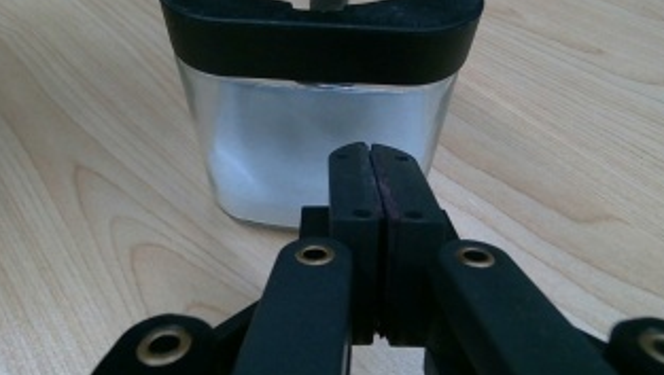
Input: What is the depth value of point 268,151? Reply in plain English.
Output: Point 268,151 appears at a camera distance of 126 mm.
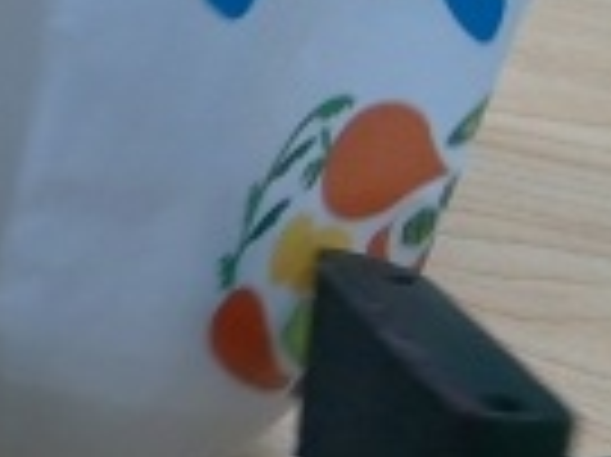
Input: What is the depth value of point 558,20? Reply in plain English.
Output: Point 558,20 appears at a camera distance of 260 mm.
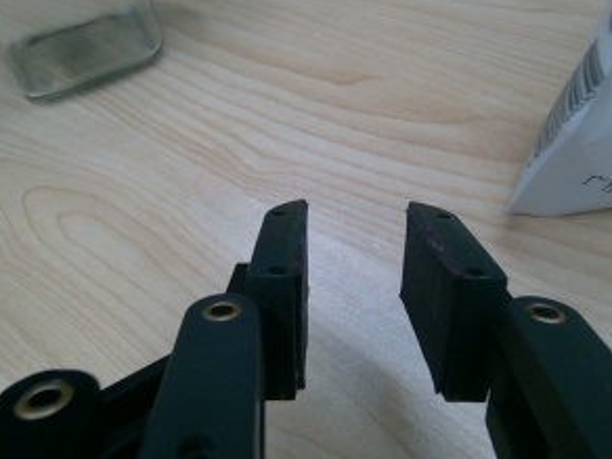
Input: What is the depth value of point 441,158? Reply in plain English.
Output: Point 441,158 appears at a camera distance of 170 mm.
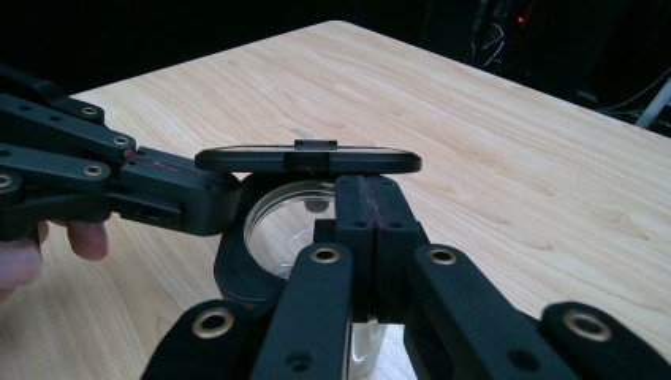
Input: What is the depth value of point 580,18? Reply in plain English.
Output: Point 580,18 appears at a camera distance of 1258 mm.
